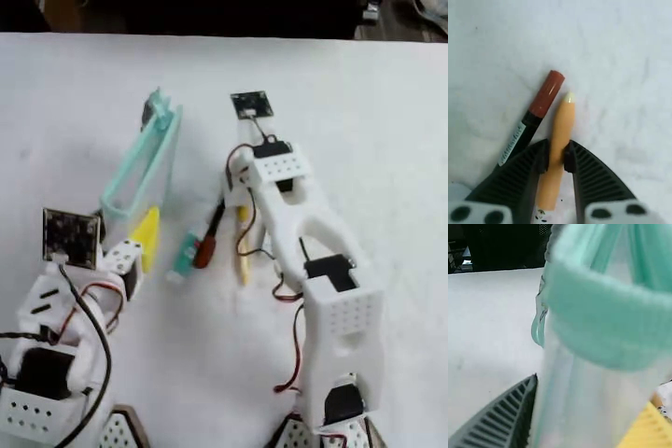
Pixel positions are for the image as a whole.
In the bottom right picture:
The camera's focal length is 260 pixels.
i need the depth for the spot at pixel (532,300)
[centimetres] Close to 39.0 centimetres.
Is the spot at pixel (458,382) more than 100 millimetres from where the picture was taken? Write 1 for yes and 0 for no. 1
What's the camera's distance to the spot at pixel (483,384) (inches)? 11.1 inches.
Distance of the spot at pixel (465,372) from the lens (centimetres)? Depth: 29.1 centimetres.
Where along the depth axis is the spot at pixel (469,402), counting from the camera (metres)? 0.266 metres.
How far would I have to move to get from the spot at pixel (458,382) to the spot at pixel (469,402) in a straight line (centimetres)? Best guess: 3.0 centimetres.
